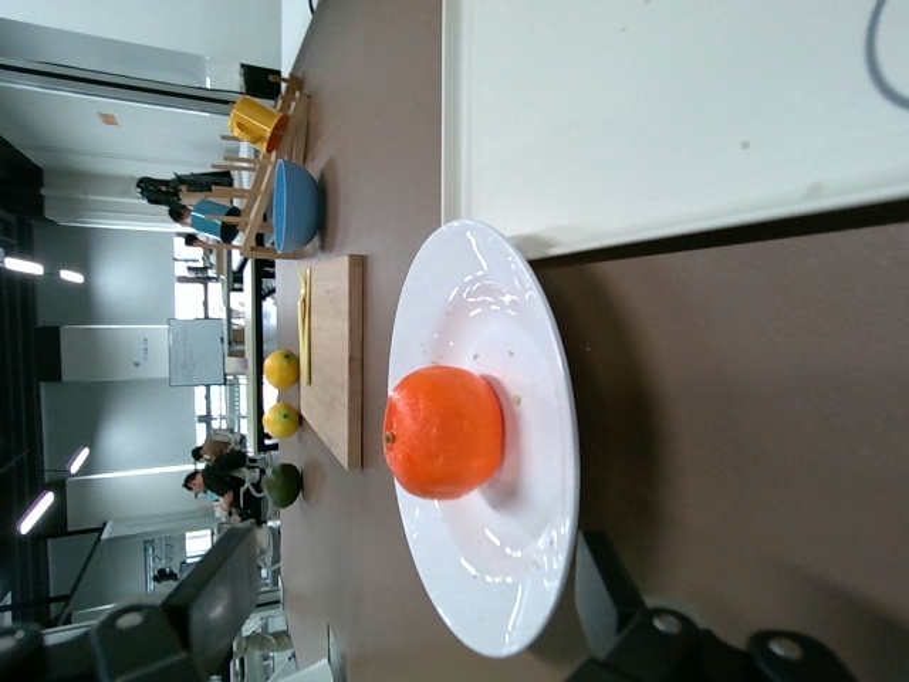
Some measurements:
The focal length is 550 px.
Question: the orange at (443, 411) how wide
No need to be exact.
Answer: about 6 cm

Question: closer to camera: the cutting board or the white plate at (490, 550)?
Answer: the white plate

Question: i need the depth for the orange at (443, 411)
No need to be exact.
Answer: about 28 cm

